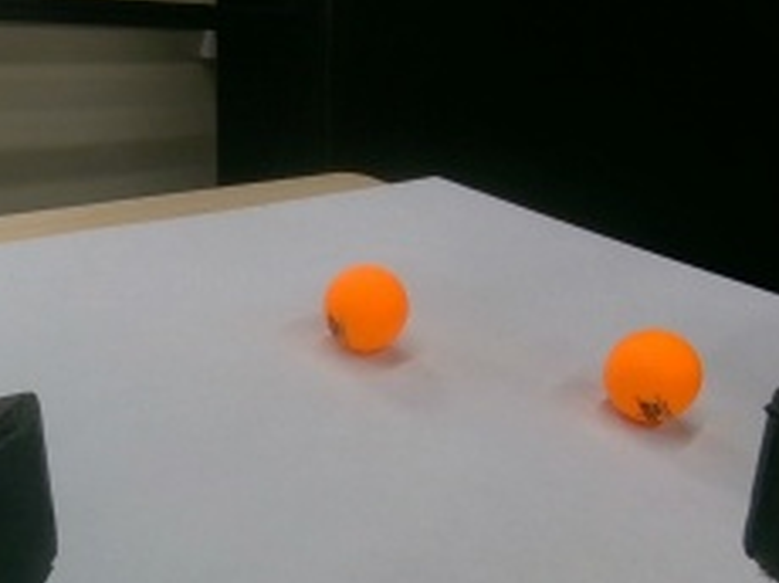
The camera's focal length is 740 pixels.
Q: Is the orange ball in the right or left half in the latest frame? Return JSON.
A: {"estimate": "right"}
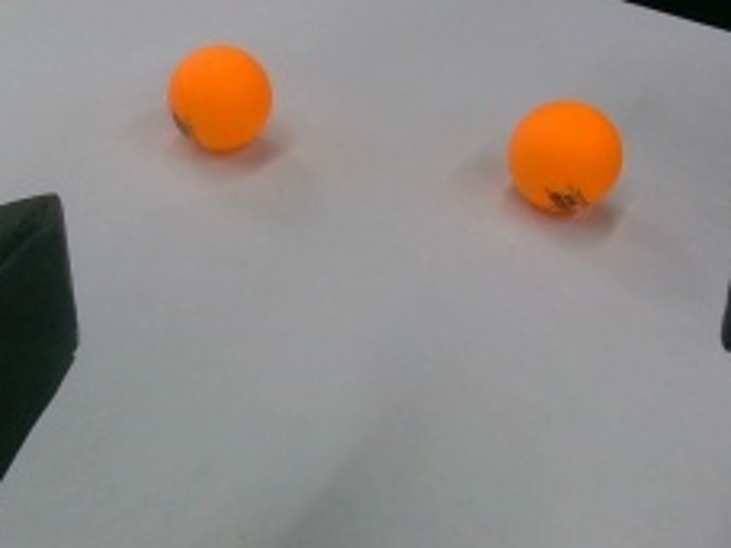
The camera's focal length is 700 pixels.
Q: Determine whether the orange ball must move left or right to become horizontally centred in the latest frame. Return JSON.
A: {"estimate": "right"}
